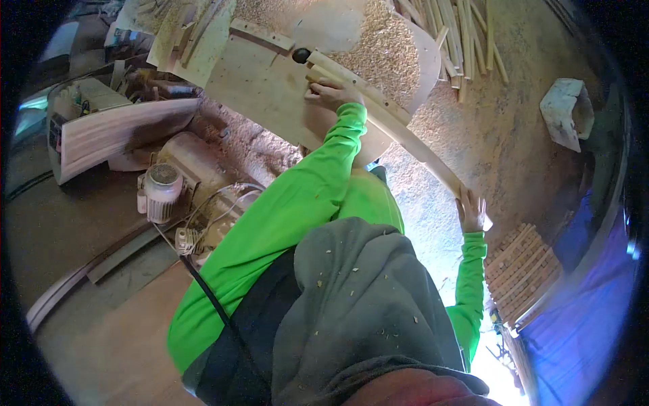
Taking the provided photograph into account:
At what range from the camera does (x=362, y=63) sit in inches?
15.86

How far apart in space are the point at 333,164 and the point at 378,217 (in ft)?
0.44

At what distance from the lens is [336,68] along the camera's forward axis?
16.19 inches

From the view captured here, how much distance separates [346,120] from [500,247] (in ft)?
6.47

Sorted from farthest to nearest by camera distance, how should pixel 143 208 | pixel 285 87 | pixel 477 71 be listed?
pixel 477 71
pixel 143 208
pixel 285 87

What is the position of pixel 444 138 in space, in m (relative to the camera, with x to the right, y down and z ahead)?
(0.786, -0.436, 1.140)

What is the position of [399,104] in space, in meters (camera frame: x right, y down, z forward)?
(0.182, -0.243, 0.434)

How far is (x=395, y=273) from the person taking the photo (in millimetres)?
203

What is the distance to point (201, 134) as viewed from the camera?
1371 millimetres

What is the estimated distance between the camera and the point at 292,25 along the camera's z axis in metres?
0.37

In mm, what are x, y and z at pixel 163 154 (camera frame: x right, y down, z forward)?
(-861, -275, 849)

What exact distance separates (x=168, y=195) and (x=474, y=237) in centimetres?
109.7

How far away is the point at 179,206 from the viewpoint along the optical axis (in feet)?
2.77

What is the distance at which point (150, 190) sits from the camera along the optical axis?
0.65m

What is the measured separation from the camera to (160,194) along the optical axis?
2.204 ft

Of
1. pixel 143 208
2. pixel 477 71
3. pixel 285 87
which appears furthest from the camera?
pixel 477 71

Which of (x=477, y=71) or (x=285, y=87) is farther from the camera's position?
(x=477, y=71)

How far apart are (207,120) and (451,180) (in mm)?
1614

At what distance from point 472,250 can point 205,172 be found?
112.5 cm

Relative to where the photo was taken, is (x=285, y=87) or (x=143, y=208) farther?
(x=143, y=208)

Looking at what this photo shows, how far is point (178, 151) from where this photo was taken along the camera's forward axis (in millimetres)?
874

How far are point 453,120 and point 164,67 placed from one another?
1.54 metres
